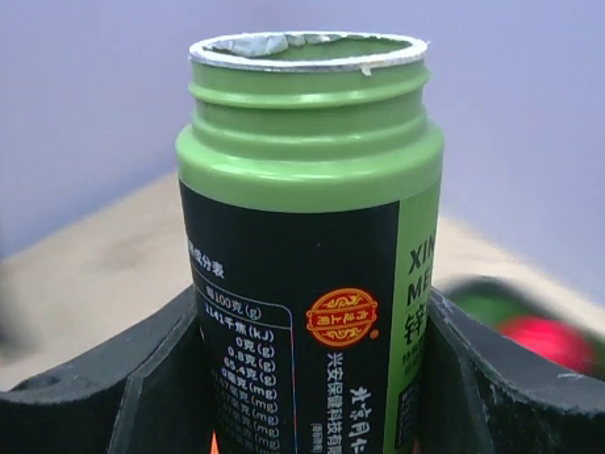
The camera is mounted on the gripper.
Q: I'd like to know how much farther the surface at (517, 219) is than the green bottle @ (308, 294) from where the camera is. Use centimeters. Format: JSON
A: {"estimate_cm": 56.3}
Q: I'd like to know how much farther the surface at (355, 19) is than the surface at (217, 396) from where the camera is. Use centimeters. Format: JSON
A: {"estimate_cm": 58.8}
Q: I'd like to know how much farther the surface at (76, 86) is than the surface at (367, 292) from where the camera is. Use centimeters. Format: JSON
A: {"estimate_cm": 76.1}
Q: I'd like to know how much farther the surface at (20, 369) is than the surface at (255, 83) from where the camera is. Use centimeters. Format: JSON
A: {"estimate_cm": 60.0}
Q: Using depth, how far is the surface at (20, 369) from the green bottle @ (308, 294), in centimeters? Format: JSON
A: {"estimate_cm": 71.5}
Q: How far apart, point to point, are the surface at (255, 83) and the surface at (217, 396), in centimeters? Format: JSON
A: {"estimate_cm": 6.6}
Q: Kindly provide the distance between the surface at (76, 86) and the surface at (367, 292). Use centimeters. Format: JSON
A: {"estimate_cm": 88.4}
